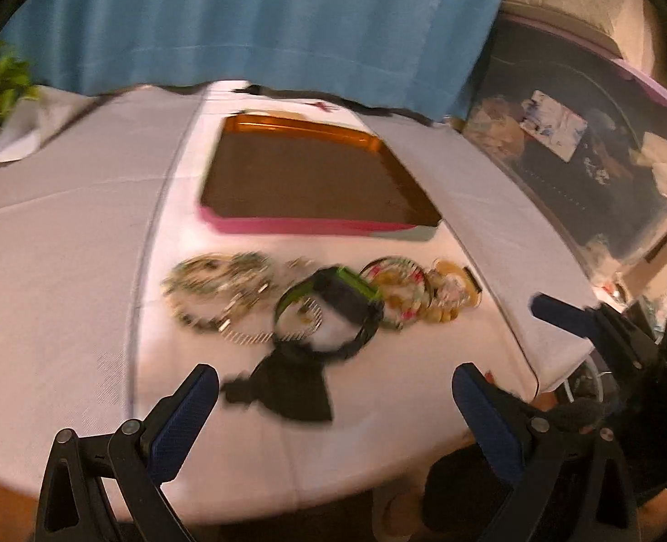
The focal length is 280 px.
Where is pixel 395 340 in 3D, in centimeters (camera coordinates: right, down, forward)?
(4.6, 5.1, 19.9)

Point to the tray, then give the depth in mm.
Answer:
(310, 184), 310 mm

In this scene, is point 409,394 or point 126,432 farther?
point 409,394

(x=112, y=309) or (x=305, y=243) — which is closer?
(x=112, y=309)

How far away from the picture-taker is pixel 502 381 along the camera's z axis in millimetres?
197

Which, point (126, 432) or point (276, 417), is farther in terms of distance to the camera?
point (276, 417)

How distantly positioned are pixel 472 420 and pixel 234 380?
0.130 metres

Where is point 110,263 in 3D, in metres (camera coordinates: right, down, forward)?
(-0.181, -0.009, 0.175)

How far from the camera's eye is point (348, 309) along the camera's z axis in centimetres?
19.8

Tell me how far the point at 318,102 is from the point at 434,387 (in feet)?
1.992

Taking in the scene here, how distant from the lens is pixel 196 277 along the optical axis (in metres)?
0.187

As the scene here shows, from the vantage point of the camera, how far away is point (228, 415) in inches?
5.37

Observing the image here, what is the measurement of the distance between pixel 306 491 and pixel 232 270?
158 millimetres

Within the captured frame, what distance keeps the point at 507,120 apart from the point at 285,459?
0.787m

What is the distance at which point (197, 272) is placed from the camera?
19.0 centimetres

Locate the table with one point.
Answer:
(87,272)

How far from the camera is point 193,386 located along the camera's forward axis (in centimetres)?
8.7

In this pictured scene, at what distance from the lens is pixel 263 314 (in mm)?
186

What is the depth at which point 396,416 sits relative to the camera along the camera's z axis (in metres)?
0.161
